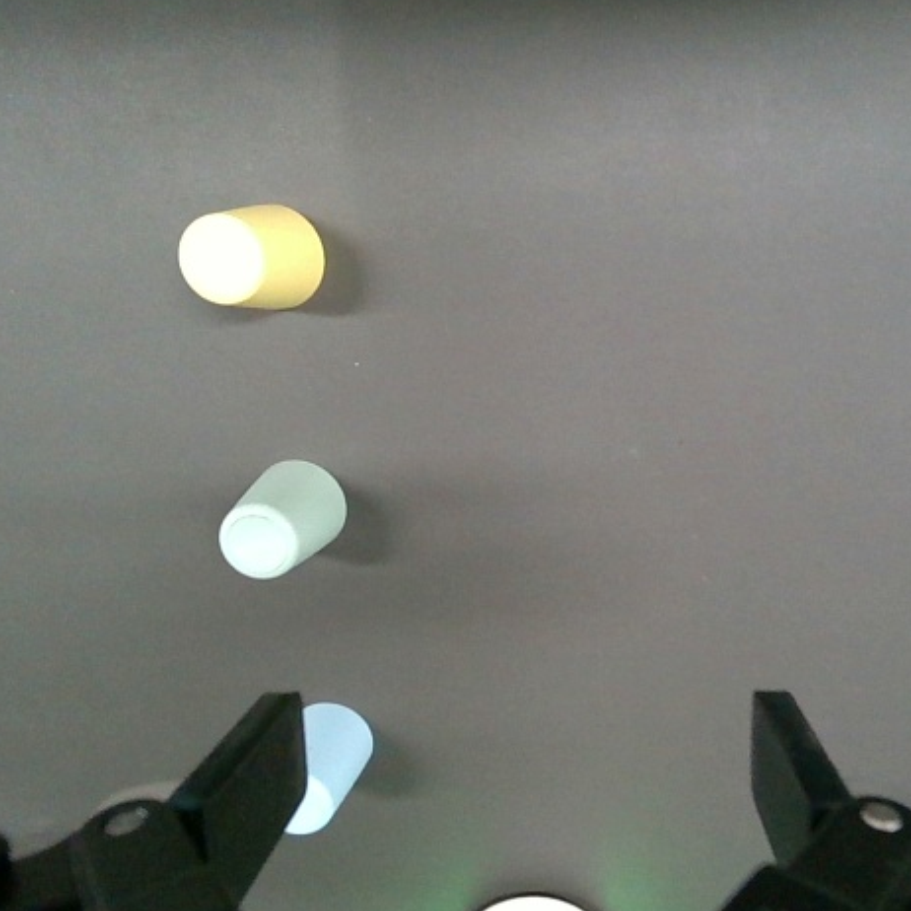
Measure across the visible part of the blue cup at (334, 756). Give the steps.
Physical size ≈ 10.1 cm
Edges: (324, 827), (342, 705)
Size in pixels = √((342 − 324)² + (827 − 705)²) = 123 px
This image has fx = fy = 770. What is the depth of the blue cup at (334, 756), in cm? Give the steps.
Distance = focal length × physical size / size in pixels = 770 × 10.1 / 123 = 63.2 cm
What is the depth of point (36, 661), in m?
0.65
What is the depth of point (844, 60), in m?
0.52
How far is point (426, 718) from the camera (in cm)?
66.3
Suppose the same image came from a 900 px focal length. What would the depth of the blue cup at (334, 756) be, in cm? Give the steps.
Distance = focal length × physical size / size in pixels = 900 × 10.1 / 123 = 73.9 cm
